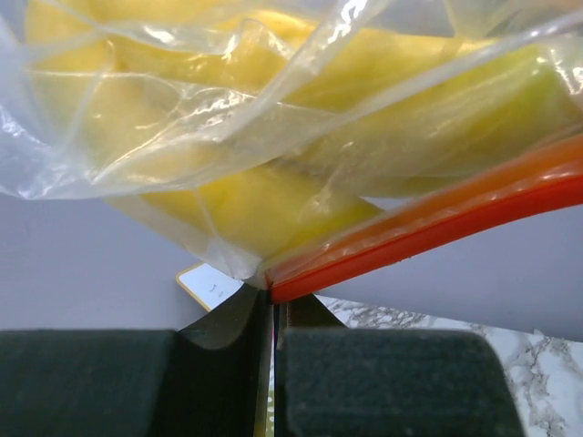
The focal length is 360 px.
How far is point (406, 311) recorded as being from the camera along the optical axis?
2.548 ft

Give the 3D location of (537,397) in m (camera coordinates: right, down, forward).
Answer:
(0.348, 0.249, 0.506)

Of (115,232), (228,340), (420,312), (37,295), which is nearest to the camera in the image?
(228,340)

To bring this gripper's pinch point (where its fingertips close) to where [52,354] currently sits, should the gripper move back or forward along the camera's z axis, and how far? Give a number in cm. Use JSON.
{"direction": "back", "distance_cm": 11.7}

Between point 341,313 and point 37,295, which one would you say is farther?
point 341,313

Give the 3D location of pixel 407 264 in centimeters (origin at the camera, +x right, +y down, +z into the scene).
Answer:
(25.0, 9.1, 79.2)

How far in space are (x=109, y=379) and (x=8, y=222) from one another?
67.9 cm

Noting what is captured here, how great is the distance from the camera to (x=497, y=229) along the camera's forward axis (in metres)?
0.668

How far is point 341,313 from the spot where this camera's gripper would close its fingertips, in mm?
696

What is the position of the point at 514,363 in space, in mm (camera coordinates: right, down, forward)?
(359, 229, 577)

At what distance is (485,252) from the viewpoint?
0.692 meters

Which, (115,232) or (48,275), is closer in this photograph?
(48,275)

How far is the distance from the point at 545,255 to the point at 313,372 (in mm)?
755

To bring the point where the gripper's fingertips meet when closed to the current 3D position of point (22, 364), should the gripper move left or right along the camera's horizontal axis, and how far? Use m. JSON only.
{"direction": "left", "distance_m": 0.017}

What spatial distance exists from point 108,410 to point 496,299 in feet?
2.643

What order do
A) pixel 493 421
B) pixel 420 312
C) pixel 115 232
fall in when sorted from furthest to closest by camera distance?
1. pixel 420 312
2. pixel 115 232
3. pixel 493 421

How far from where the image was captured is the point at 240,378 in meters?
0.048

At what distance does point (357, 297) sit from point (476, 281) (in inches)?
11.06

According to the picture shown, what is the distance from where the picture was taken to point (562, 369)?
21.71 inches

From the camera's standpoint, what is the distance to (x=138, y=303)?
73.6 cm

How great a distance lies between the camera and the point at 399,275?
81.0 centimetres

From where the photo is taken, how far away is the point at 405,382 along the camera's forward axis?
0.100 ft

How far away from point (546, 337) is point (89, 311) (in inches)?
32.64

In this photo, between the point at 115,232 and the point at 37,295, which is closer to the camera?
the point at 37,295

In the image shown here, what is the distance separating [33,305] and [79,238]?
0.427ft

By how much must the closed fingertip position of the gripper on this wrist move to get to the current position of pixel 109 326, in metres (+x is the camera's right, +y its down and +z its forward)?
(-0.352, 0.182, 0.539)

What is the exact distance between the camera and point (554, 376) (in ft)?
1.770
